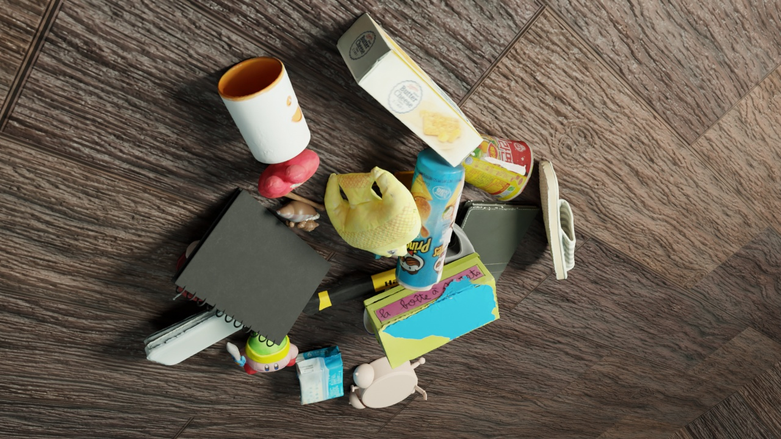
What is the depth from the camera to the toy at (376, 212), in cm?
82.7
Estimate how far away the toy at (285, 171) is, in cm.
74.0
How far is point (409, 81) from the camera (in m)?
0.701
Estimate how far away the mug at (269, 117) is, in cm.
69.1
